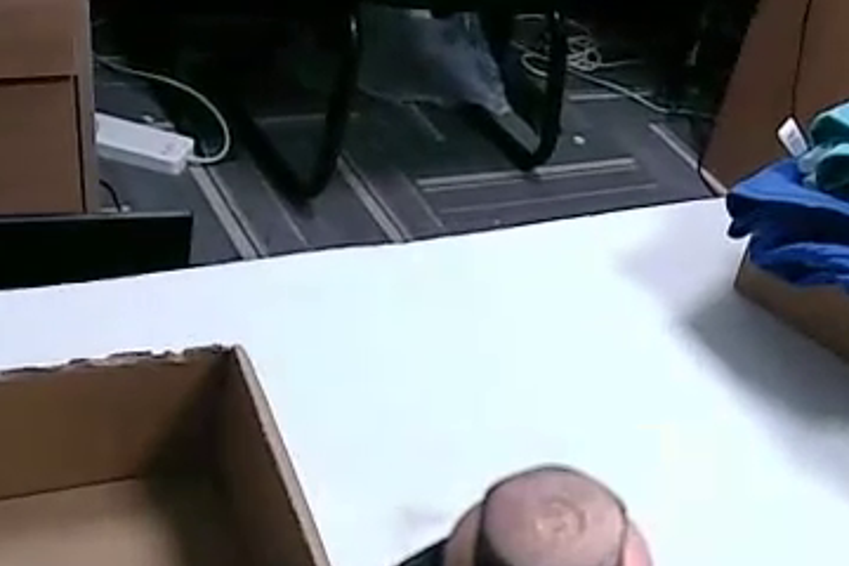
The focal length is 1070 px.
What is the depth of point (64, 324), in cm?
35.6
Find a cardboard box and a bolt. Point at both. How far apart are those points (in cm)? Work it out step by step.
Cardboard box: at (821, 312), depth ≈ 45.5 cm
Bolt: at (550, 548), depth ≈ 11.0 cm
Offset in the image plane ≈ 11.9 cm
Depth offset = 45.5 - 11.0 = 34.5 cm
Straight-line distance = √(offset in the image plane² + depth offset²) = √(11.9² + 34.5²) = 36.5 cm
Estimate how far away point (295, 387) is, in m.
0.365
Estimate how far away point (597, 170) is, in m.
1.580
